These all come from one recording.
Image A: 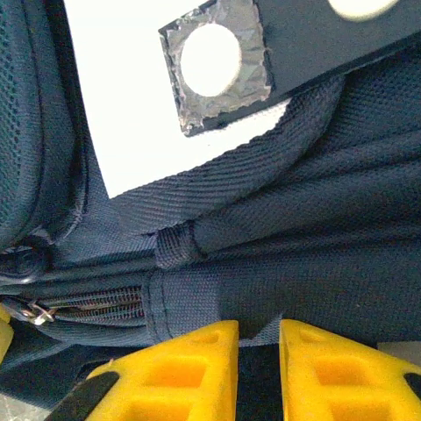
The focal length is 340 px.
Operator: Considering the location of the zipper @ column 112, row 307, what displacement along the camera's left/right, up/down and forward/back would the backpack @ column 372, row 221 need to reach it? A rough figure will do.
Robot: Left by 70 millimeters, down by 28 millimeters, forward by 32 millimeters.
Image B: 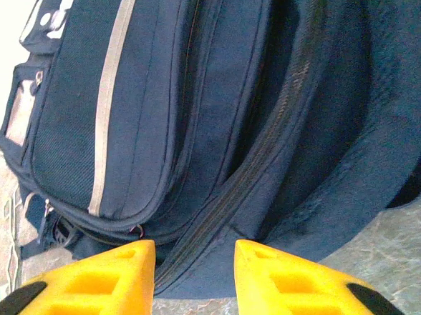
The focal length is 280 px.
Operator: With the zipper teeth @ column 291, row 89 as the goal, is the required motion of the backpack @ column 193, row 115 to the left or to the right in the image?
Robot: Right.
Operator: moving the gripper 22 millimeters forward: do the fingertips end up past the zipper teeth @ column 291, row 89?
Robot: Nope.
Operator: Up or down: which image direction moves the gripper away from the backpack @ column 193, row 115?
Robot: Down.
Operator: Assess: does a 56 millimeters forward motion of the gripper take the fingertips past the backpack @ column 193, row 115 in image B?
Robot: Nope.
